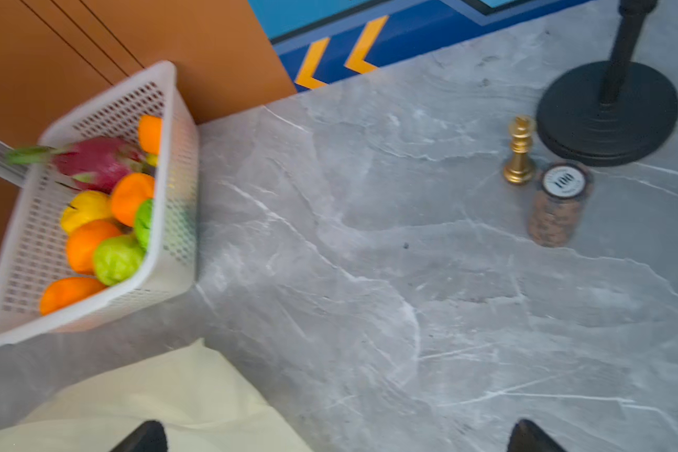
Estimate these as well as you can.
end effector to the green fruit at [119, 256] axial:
12.7 in.
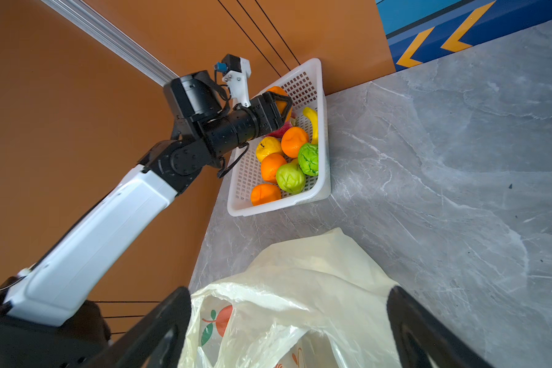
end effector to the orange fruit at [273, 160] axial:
16.7 in.
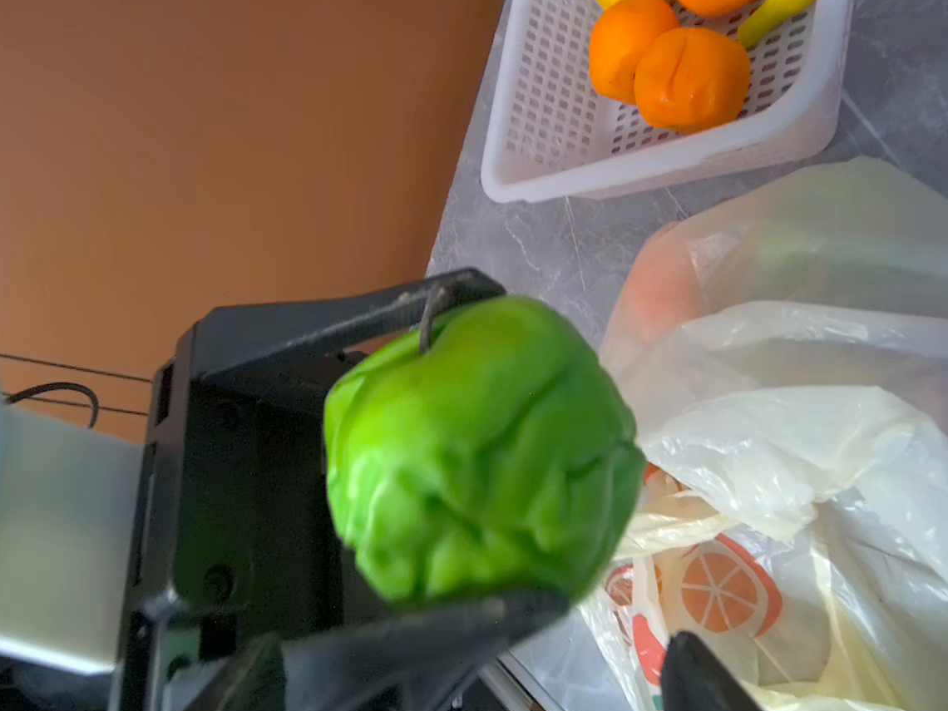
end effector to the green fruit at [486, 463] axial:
0.8 in.
